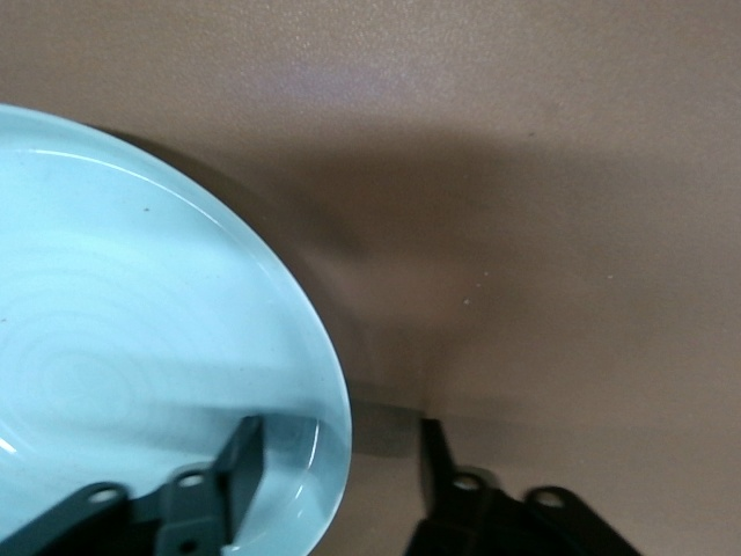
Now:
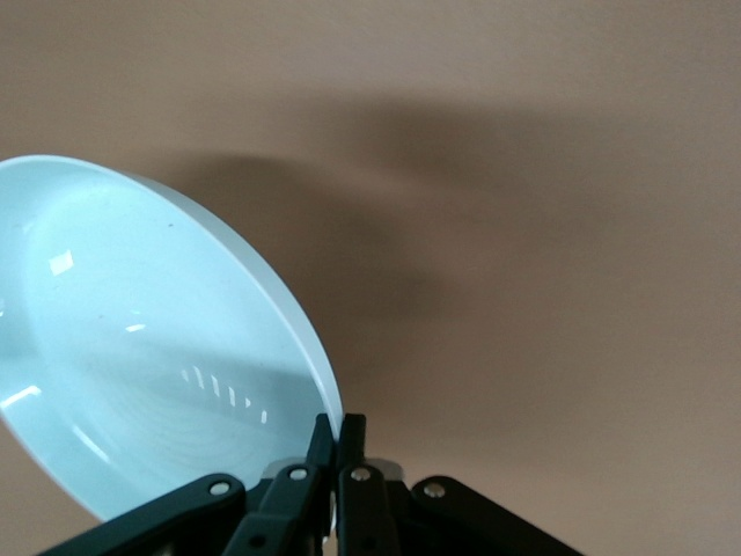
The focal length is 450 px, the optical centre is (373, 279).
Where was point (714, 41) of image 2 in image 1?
out of view
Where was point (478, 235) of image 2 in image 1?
[479, 245]
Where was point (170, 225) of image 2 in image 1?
moved
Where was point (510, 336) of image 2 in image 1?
[524, 436]
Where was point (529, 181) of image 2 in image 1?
[586, 138]
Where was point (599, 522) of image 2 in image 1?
out of view
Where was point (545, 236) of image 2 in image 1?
[606, 253]
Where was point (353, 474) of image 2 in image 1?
on the gripper
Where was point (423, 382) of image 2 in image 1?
[365, 511]
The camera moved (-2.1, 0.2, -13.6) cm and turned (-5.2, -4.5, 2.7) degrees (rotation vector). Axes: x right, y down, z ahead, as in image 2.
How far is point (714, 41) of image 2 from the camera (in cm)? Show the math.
In image 1: out of view, so can't triangulate
Estimated depth ≈ 21.7 cm
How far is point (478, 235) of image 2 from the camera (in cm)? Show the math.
In image 1: (479, 245)
Lens distortion: small
With the camera's turn undone = (479, 245) rotated by (5.2, 4.5, -2.7) degrees = (516, 196)
Shift in y = 196 - 235 = -39 px
Pixels from centre = 196 - 279 = -83 px
Depth = (focal length · move down - pixels from centre · move ahead) / shift = (450 · 0.2 - (-83) · (-13.6)) / (-39) = (90 - 1128.8) / (-39) = -1038.8 / (-39) = 26.6 cm
